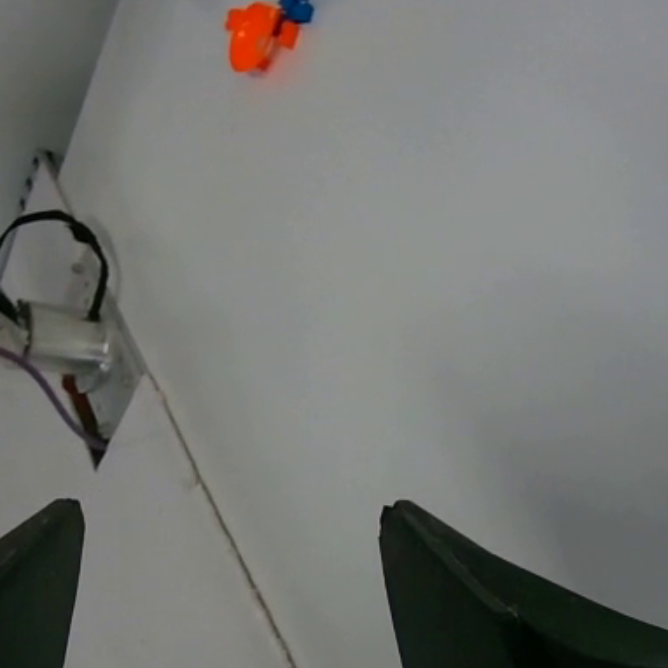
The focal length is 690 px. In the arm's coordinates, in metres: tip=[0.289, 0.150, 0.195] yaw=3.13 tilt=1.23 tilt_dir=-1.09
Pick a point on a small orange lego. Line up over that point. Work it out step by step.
Small orange lego: at (259, 30)
Spot straight below the gripper: (650, 507)
Gap right in the image ≈ -0.219 m
Gap up in the image ≈ 0.328 m
Image right, in the arm's axes = (cos(yaw), sin(yaw)) = (cos(3.13), sin(3.13)) = (-1.000, 0.012)
Image up, in the arm's axes = (-sin(yaw), cos(yaw)) = (-0.012, -1.000)
Move = gap right × image right + gap up × image up = -0.219 × (-1.000, 0.012) + 0.328 × (-0.012, -1.000) = (0.215, -0.331) m
Target = tip + move = (0.289, 0.150) + (0.215, -0.331) = (0.504, -0.181) m
Length of the move = √(0.215² + (-0.331)²) = 0.395 m
Lined up to begin with (within 0.02 m)? 0.395 ≥ 0.02, so no
